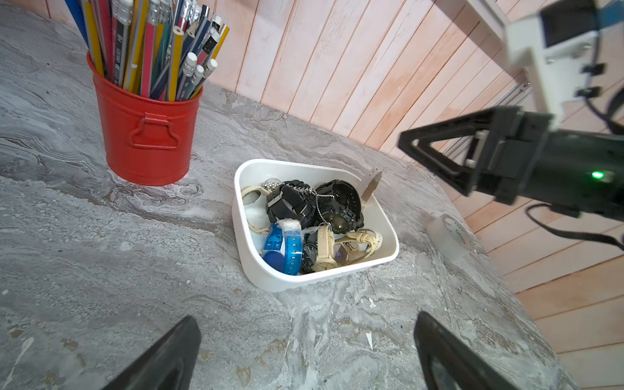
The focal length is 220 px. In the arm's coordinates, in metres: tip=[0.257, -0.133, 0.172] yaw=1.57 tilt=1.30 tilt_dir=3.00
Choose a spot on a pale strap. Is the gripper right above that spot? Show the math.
Pale strap: pixel (370, 182)
Going straight down, the gripper lands at: (225, 381)
Error right in the image ≈ 0.142 m
Error up in the image ≈ 0.229 m
Image right, in the arm's axes = (cos(yaw), sin(yaw)) = (cos(1.57), sin(1.57)) = (0.001, 1.000)
Image up, in the arm's axes = (-sin(yaw), cos(yaw)) = (-1.000, 0.001)
Move = error right × image right + error up × image up = 0.142 × (0.001, 1.000) + 0.229 × (-1.000, 0.001) = (-0.229, 0.142) m
Target = tip + move = (0.257, -0.133) + (-0.229, 0.142) = (0.028, 0.009) m
Distance to move = √((-0.229)² + 0.142²) = 0.269 m
Lined up (within 0.02 m)? 0.269 ≥ 0.02, so no
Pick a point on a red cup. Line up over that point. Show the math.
Red cup: pixel (149, 135)
Going straight down, the gripper lands at: (225, 381)
Error right in the image ≈ -0.138 m
Error up in the image ≈ 0.168 m
Image right, in the arm's axes = (cos(yaw), sin(yaw)) = (cos(1.57), sin(1.57)) = (0.001, 1.000)
Image up, in the arm's axes = (-sin(yaw), cos(yaw)) = (-1.000, 0.001)
Move = error right × image right + error up × image up = -0.138 × (0.001, 1.000) + 0.168 × (-1.000, 0.001) = (-0.168, -0.138) m
Target = tip + move = (0.257, -0.133) + (-0.168, -0.138) = (0.089, -0.271) m
Distance to move = √((-0.168)² + (-0.138)²) = 0.217 m
Lined up to begin with (within 0.02 m)? 0.217 ≥ 0.02, so no
